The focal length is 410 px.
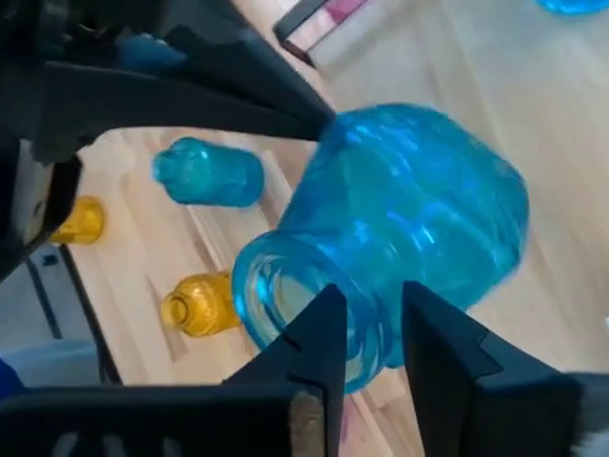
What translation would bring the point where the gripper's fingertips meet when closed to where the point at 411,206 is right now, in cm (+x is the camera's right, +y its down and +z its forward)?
(1.1, -2.5, 0.2)

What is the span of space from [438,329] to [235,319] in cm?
35.6

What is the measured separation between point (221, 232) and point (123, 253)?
17.2cm

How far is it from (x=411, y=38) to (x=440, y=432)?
202 millimetres

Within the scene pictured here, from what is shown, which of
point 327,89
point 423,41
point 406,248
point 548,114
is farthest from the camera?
point 327,89

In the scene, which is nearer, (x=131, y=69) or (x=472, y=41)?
(x=131, y=69)

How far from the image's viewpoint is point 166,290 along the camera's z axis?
52.4 cm

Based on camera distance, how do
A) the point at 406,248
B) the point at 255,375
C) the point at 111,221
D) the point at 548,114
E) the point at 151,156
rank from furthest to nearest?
the point at 111,221 > the point at 151,156 > the point at 548,114 > the point at 406,248 > the point at 255,375

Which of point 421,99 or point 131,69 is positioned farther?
point 421,99

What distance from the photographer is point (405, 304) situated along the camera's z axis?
0.09 meters

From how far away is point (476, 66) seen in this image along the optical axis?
0.20 m

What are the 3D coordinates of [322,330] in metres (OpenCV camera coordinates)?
(0.004, 0.019, 0.077)

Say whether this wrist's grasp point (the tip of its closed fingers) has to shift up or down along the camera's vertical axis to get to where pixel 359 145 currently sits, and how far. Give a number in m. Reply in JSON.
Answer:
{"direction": "up", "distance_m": 0.042}

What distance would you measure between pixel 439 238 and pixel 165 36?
0.09 meters

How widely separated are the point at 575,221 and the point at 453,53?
0.333 feet

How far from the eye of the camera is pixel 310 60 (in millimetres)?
247

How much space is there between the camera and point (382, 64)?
224mm

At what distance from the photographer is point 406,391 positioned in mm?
368

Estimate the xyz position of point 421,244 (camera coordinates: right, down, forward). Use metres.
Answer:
(0.031, 0.004, 0.108)

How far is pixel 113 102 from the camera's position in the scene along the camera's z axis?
11.3 centimetres

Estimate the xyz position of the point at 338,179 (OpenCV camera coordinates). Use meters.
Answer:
(0.010, -0.014, 0.117)

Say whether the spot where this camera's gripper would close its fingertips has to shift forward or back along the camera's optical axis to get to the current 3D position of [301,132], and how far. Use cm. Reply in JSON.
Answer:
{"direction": "forward", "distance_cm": 2.0}

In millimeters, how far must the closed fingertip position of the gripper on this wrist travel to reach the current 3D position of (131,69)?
88

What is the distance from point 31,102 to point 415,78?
173 mm

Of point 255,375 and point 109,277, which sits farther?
point 109,277

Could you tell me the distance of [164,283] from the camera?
0.53 meters

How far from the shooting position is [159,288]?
0.53 m
